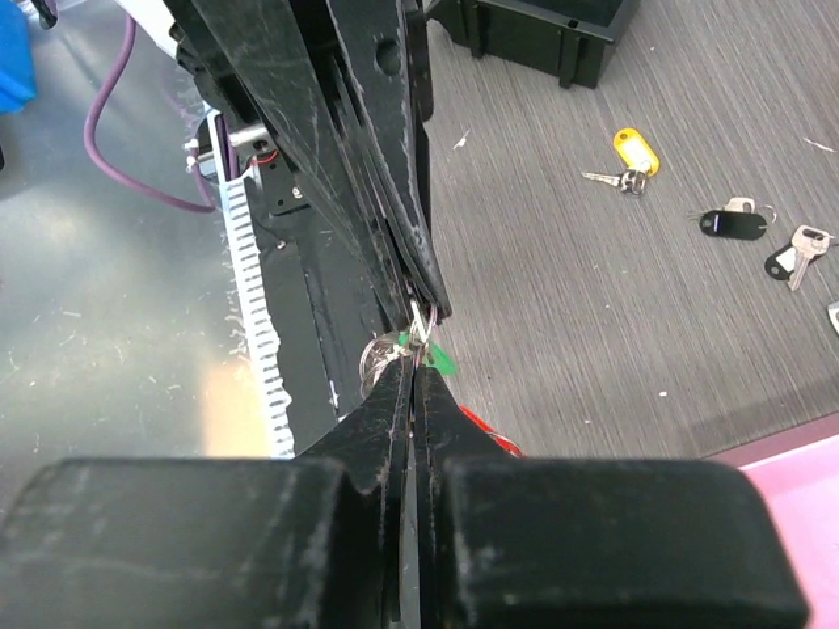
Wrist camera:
Is the black-tagged key at column 738, row 226 neither left of the centre nor in the exact middle of the photo?
Yes
Suppose the arm on whichever side of the frame is closer handles the yellow-tagged key at column 633, row 150. Is that the right-side arm?
Yes
Suppose a fan blew on the black-tagged key at column 738, row 226 from the side that faces the centre of the picture. Which way would it get pushed, left or right?
Right
Which direction in the camera image, left or right, would you advise sending the gripper so it ends up nearer the yellow-tagged key at column 633, row 150?
Right
